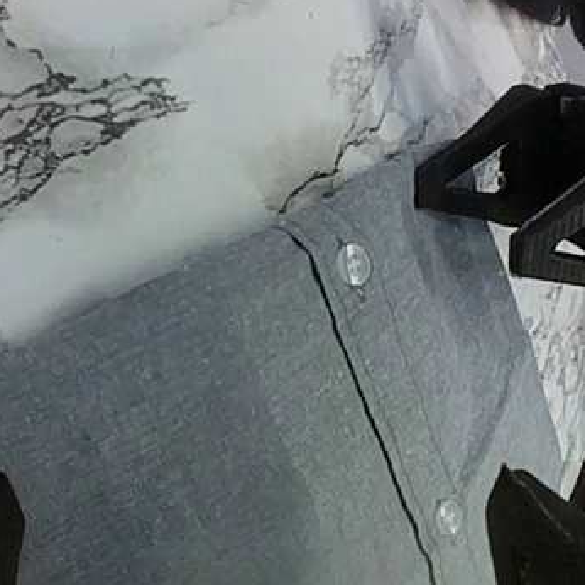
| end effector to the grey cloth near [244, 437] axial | 1.5 in |
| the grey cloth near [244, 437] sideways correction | Left 0.1 in |
